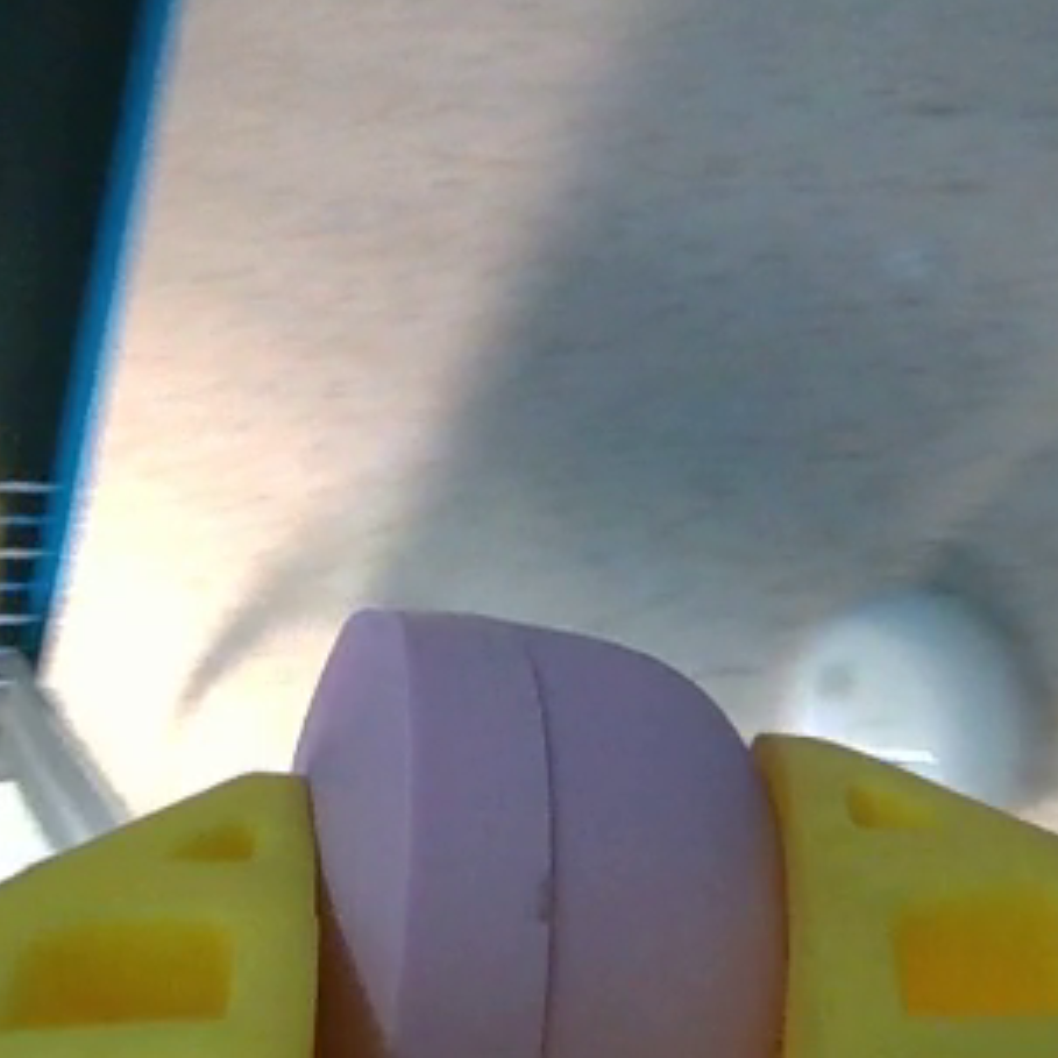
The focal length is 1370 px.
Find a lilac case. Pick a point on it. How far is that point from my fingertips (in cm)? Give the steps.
Where the fingertips would meet: at (542, 839), depth ≈ 9.3 cm
Lilac case: at (535, 825), depth ≈ 7.1 cm
Ahead = object depth - fingertip depth = 7.1 - 9.3 = -2.2 cm
Right of the fingertips ≈ -0.1 cm
Down from the fingertips ≈ -0.9 cm
Total distance = √(ahead² + right² + down²) = √((-2.2)² + (-0.1)² + (-0.9)²) = 2.4 cm
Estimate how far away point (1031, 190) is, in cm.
26.5
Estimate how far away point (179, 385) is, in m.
0.588
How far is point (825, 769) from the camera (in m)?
0.085
